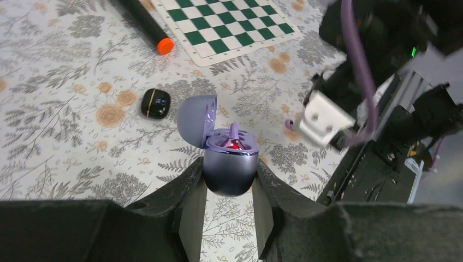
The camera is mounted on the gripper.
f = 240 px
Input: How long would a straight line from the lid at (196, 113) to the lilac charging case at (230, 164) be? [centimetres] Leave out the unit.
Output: 2.8
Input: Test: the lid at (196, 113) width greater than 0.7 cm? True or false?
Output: true
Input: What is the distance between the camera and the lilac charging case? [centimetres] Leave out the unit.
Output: 10.8
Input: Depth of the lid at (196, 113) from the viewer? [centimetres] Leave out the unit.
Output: 10.8
